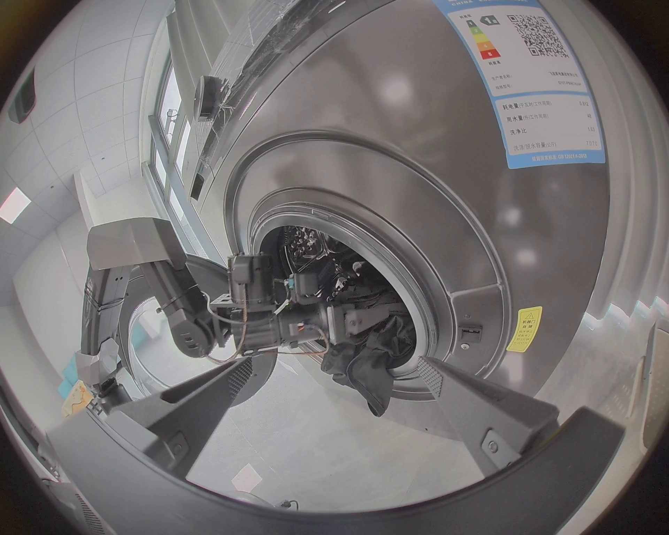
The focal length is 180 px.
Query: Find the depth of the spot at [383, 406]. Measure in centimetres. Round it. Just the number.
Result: 24
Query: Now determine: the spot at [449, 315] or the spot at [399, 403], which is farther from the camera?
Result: spot at [399, 403]
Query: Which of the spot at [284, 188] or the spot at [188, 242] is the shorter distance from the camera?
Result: spot at [284, 188]
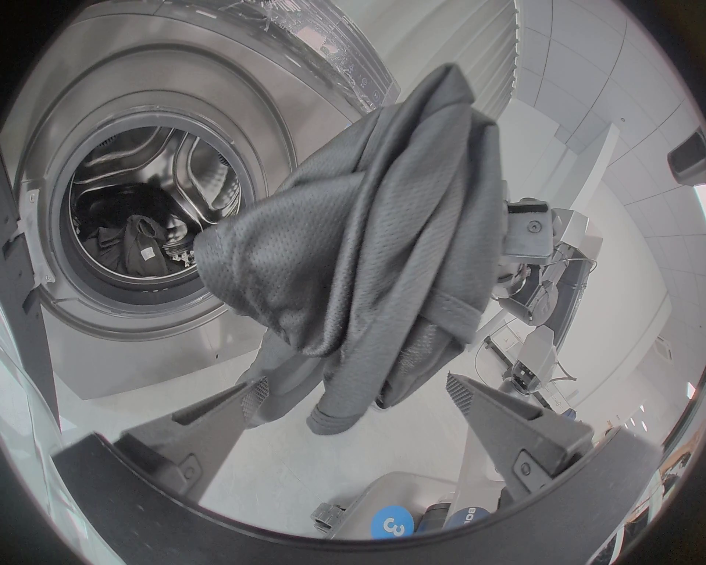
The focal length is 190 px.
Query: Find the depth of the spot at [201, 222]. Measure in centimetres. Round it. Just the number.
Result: 46
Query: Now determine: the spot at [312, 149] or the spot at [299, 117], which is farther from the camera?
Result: spot at [312, 149]
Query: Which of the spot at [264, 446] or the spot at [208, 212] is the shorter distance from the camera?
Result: spot at [264, 446]
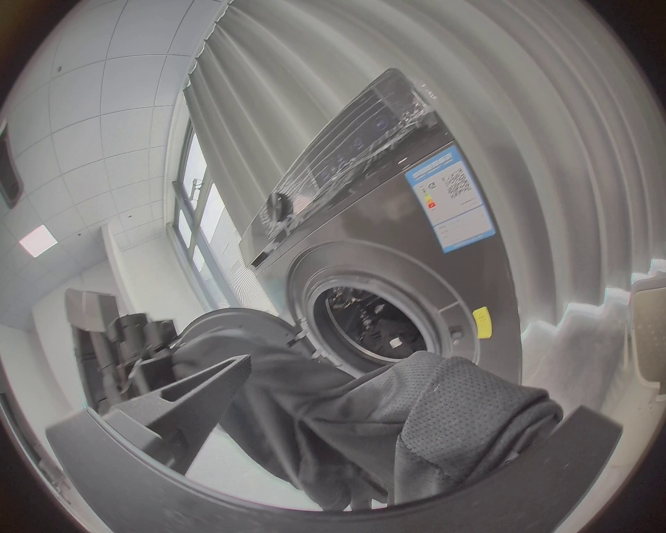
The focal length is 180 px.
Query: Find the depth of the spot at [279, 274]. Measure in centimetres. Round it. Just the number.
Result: 44
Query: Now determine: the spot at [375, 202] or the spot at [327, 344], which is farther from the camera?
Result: spot at [327, 344]
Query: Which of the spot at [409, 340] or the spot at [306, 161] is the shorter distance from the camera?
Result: spot at [306, 161]
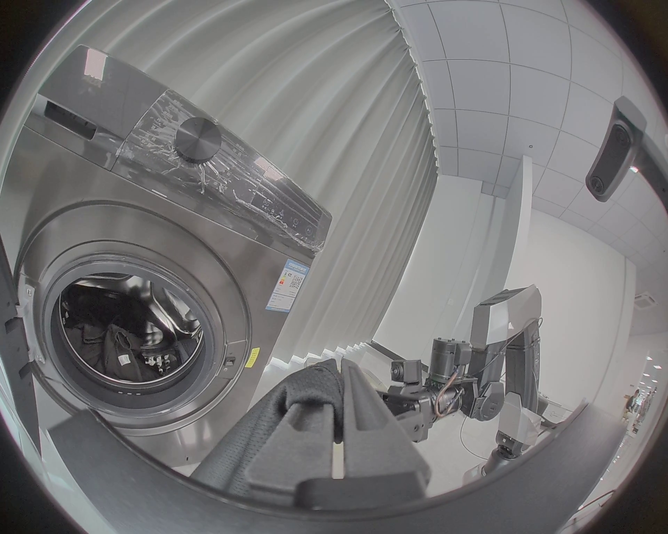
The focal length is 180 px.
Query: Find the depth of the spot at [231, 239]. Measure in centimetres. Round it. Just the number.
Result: 25
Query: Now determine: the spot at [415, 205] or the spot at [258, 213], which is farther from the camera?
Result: spot at [415, 205]
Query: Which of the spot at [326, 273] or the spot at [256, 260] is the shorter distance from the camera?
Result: spot at [256, 260]
